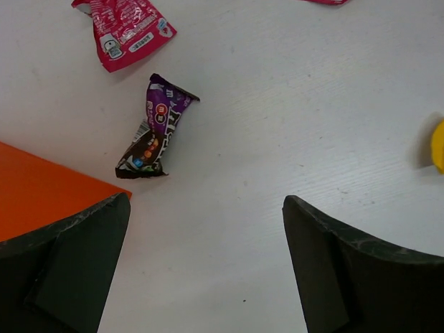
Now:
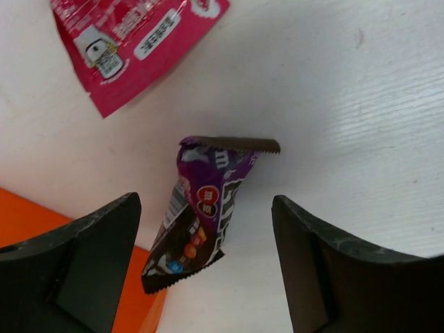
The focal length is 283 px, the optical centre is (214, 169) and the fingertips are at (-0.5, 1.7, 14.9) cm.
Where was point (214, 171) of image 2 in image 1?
[165, 98]
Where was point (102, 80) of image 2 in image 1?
[110, 58]
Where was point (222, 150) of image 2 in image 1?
[170, 90]
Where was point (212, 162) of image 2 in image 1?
[164, 93]
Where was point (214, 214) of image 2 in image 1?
[163, 122]
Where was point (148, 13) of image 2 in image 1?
[138, 32]
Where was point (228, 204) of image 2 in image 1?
[171, 122]
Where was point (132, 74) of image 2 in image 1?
[126, 58]
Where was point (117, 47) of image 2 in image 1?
[120, 45]
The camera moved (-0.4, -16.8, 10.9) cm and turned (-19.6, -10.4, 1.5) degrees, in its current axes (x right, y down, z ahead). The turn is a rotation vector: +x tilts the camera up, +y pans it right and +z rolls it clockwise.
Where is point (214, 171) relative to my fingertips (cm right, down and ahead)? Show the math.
In image 1: (165, 98)
Lens distortion: small
Corrected for the turn = (165, 98) rotated by (19.6, 10.4, -1.5) degrees = (210, -17)
Shift in y = -17 - 171 = -188 px
Pixels from centre = -17 - 169 = -186 px
Depth = (focal length * move down - pixels from centre * move ahead) / shift = (283 * (-16.8) - (-186) * 10.9) / (-188) = (-4754.4 - (-2027.4)) / (-188) = -2727 / (-188) = 14.5 cm
Right of the camera = (x - centre x) * depth / focal length = (214 - 214) * 14.5 / 283 = 0.0 cm
Down from the camera = (y - centre y) * depth / focal length = (171 - 169) * 14.5 / 283 = 0.1 cm
Offset = (right, down, depth) - fingertips = (0.0, 0.1, 14.5) - (-0.5, 1.7, 14.9) = (0.5, -1.6, -0.4) cm
Is that point where the fingertips would close? maybe
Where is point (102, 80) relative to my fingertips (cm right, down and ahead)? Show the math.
In image 1: (110, 58)
Lens distortion: small
Corrected for the turn = (110, 58) rotated by (19.6, 10.4, -1.5) degrees = (145, -63)
Shift in y = -63 - 80 = -143 px
Pixels from centre = -63 - 169 = -232 px
Depth = (focal length * move down - pixels from centre * move ahead) / shift = (283 * (-16.8) - (-232) * 10.9) / (-143) = (-4754.4 - (-2528.8)) / (-143) = -2225.6 / (-143) = 15.6 cm
Right of the camera = (x - centre x) * depth / focal length = (102 - 214) * 15.6 / 283 = -6.2 cm
Down from the camera = (y - centre y) * depth / focal length = (80 - 169) * 15.6 / 283 = -4.9 cm
Offset = (right, down, depth) - fingertips = (-6.2, -4.9, 15.6) - (-0.5, 1.7, 14.9) = (-5.7, -6.6, 0.7) cm
Is that point where the fingertips would close? no
